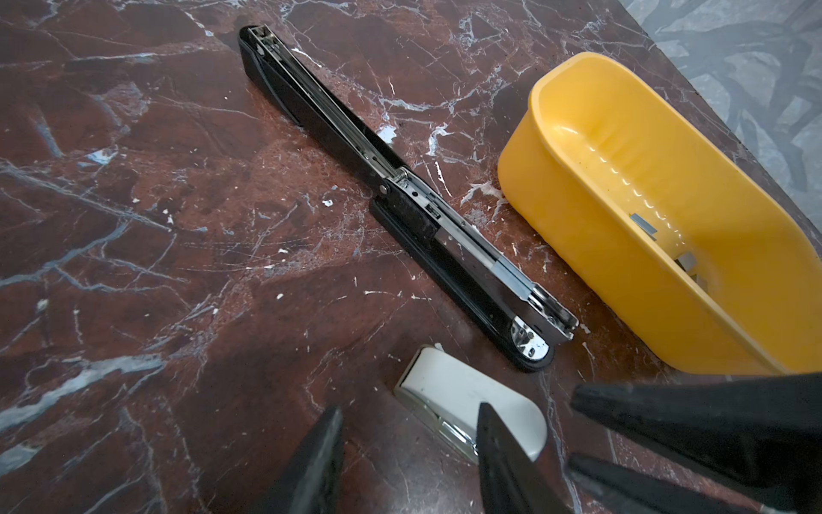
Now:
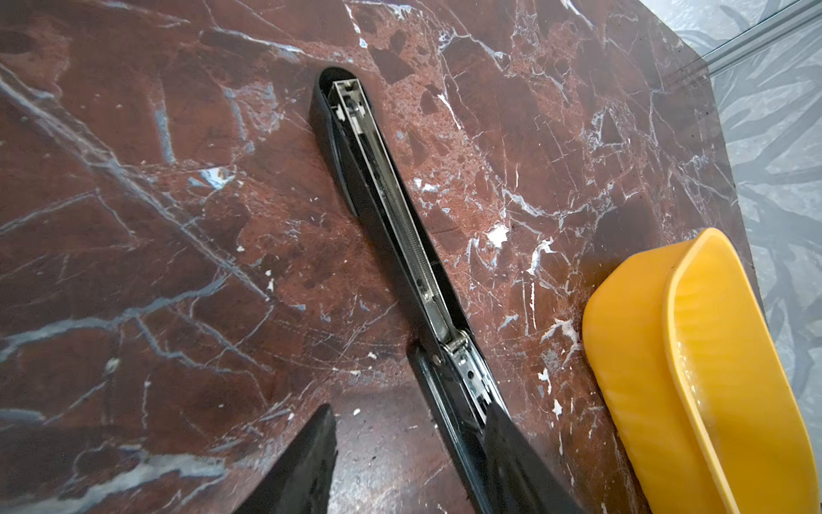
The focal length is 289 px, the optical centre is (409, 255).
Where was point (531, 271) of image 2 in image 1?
[431, 153]
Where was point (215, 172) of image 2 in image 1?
[99, 153]
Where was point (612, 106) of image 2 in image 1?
[477, 9]
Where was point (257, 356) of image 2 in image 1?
[171, 273]
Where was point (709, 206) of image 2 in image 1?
[622, 57]
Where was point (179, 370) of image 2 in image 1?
[102, 296]
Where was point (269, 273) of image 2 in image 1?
[166, 211]
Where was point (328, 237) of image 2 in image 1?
[214, 173]
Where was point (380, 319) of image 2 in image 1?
[283, 222]
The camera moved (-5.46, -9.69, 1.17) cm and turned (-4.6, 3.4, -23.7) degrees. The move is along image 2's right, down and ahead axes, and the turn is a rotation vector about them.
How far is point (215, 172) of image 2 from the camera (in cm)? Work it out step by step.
Same point in image 1: (99, 153)
Lens distortion: small
Corrected for the turn = (99, 153) rotated by (4.6, -3.4, 23.7) degrees = (124, -17)
Shift in y = -17 - 172 = -189 px
Pixels from centre = -17 - 255 = -272 px
Depth = (focal length * move down - pixels from centre * move ahead) / shift = (289 * (-9.69) - (-272) * 1.17) / (-189) = (-2800.41 - (-318.24)) / (-189) = -2482.17 / (-189) = 13.1 cm
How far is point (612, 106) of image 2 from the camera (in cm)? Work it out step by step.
Same point in image 1: (477, 9)
Lens distortion: small, but non-square pixels can throw off triangulation
Estimated depth ~ 32.8 cm
